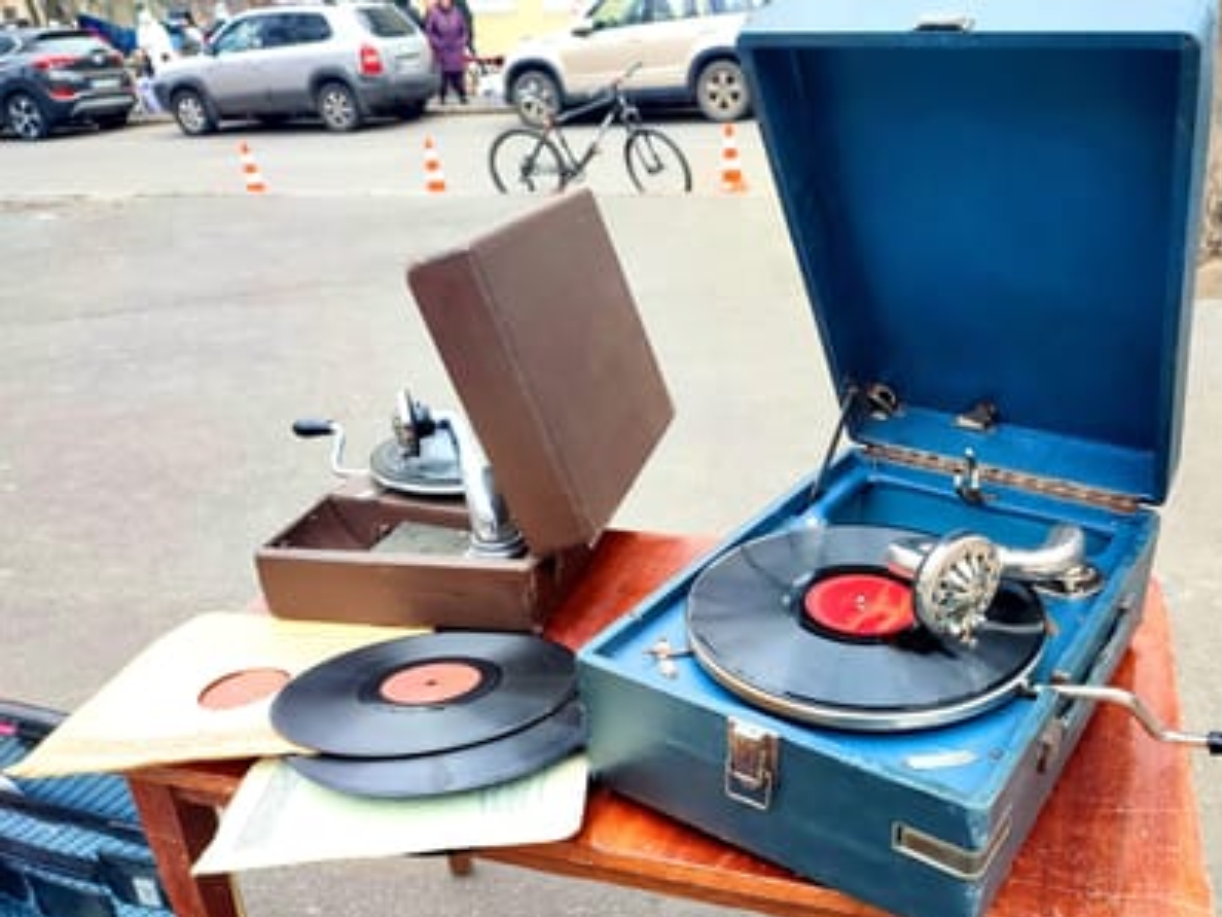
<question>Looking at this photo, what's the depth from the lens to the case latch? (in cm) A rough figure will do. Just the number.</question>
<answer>106</answer>
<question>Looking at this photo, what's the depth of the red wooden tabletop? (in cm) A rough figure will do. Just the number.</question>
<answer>109</answer>
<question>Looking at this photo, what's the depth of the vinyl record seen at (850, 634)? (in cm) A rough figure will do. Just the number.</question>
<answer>113</answer>
